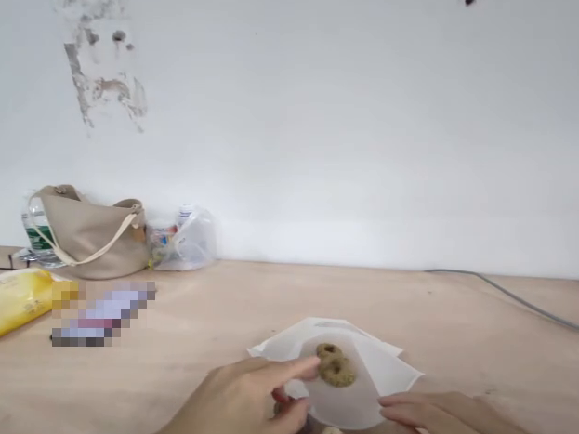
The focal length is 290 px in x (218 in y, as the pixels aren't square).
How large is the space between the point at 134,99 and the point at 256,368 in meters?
0.64

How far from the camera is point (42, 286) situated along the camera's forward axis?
42.9 centimetres

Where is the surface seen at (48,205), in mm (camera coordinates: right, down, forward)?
(-437, -28, 497)

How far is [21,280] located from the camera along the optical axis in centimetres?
41.2

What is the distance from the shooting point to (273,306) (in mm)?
464

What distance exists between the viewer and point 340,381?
0.23 m

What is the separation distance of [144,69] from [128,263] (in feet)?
1.60

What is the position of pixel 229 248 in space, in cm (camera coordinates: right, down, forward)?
(-13.8, 9.8, 65.3)

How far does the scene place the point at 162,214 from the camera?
61.7 centimetres

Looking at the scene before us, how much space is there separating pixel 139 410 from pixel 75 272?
0.41m

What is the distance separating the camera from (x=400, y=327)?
437mm

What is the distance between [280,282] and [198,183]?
1.037 ft

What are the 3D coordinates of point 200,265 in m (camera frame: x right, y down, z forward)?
(-0.187, 0.136, 0.588)

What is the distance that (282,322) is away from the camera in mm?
425

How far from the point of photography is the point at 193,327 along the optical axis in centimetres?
40.0

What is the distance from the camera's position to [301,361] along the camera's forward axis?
8.68 inches
